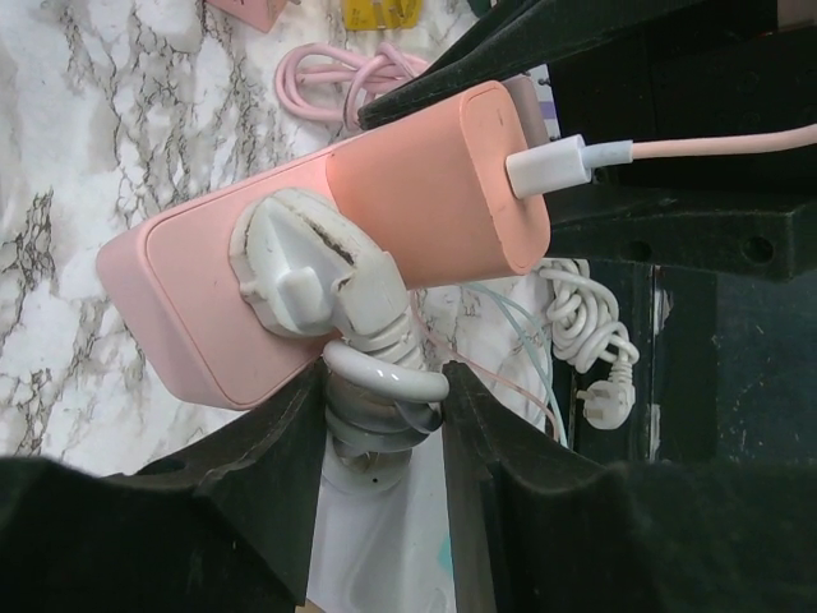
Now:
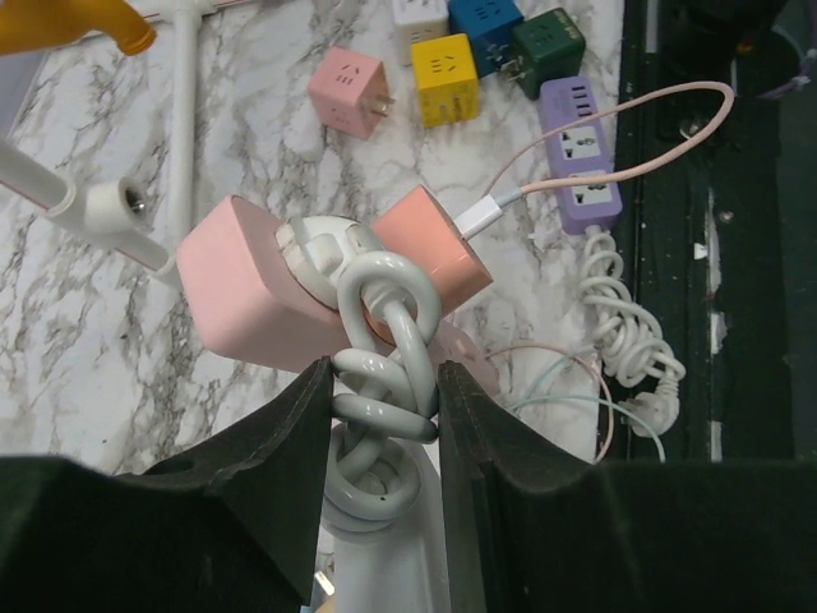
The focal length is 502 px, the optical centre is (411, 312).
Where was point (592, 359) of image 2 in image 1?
[543, 337]
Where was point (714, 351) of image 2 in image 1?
[656, 332]
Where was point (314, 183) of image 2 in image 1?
[190, 84]
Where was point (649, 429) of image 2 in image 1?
[609, 423]
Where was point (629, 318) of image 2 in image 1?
[590, 298]
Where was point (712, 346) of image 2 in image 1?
[655, 326]
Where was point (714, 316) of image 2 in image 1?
[657, 294]
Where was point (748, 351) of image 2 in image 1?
[684, 332]
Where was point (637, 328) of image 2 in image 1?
[597, 310]
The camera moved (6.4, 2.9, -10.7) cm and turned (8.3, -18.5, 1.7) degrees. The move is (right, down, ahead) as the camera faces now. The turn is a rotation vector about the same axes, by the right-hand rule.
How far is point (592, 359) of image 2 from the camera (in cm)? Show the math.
Match in image 1: (543, 337)
Lens distortion: small
Without the rotation = (543, 337) rotated by (-8.3, 18.5, -1.7) degrees = (747, 414)
Shift in x = 747 - 592 = 155 px
Pixels from centre = 747 - 411 = 336 px
Depth = (focal length × move right - pixels from centre × move ahead) / shift = (502 × 6.4 - 336 × (-10.7)) / 155 = (3212.8 - (-3595.2)) / 155 = 6808 / 155 = 43.9 cm
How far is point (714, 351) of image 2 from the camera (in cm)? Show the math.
Match in image 1: (656, 332)
Lens distortion: small
Without the rotation = (656, 332) rotated by (-8.3, 18.5, -1.7) degrees = (914, 409)
Shift in x = 914 - 714 = 200 px
Pixels from centre = 914 - 411 = 503 px
Depth = (focal length × move right - pixels from centre × move ahead) / shift = (502 × 6.4 - 503 × (-10.7)) / 200 = (3212.8 - (-5382.1)) / 200 = 8594.9 / 200 = 43.0 cm
